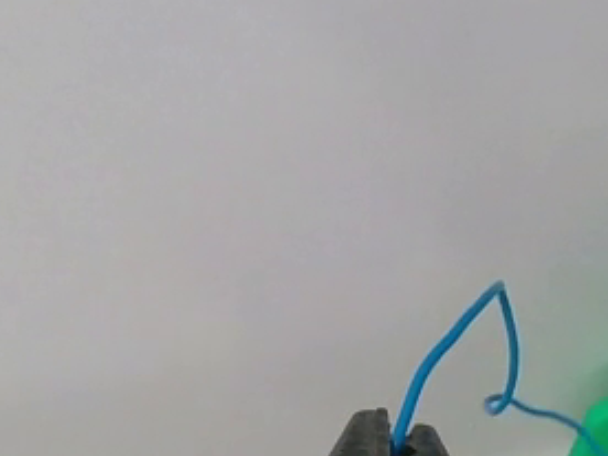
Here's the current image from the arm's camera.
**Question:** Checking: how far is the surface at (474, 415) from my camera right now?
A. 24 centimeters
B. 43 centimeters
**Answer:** B

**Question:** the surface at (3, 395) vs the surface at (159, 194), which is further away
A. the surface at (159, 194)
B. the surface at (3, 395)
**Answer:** B

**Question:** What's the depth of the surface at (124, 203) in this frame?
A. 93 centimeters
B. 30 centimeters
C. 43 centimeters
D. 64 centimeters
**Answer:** B

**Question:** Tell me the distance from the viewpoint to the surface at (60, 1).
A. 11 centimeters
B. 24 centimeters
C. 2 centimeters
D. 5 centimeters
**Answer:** B

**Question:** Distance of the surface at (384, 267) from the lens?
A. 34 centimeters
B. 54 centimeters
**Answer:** A

